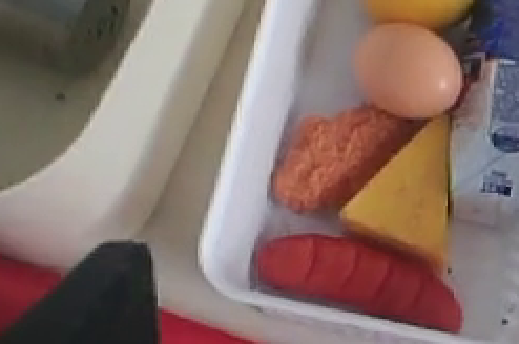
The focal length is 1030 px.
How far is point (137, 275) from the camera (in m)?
0.107
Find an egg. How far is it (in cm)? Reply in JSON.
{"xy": [408, 70], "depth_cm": 47.0}
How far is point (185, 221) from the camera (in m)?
0.497
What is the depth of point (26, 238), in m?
0.421
